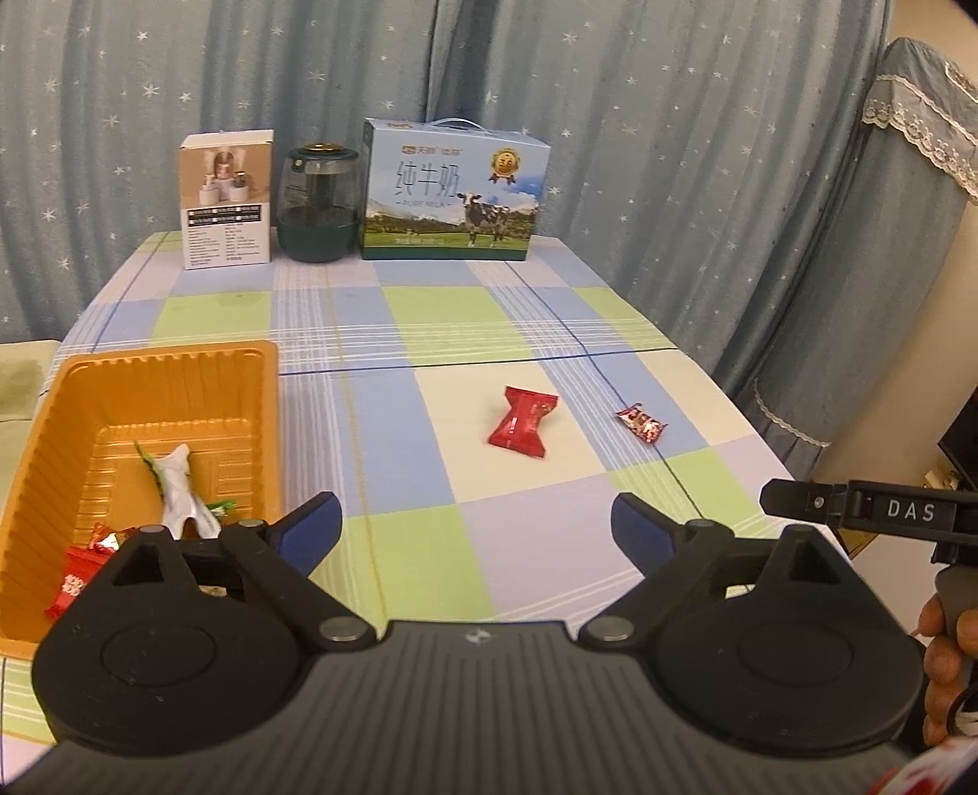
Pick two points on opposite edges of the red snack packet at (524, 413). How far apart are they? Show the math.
Physical size ≈ 5.9 cm
Opposite edges: (515, 451), (530, 390)
Size in the image = √((530 - 515)² + (451 - 390)²) = 63 px
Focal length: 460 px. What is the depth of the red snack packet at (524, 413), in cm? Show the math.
Distance = focal length · physical size / size in the image = 460 · 5.9 / 63 = 43.1 cm
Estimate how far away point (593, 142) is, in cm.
85.0
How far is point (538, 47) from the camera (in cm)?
68.7
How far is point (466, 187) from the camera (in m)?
0.636
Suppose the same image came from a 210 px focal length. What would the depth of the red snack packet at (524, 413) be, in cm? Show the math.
Distance = focal length · physical size / size in the image = 210 · 5.9 / 63 = 19.7 cm
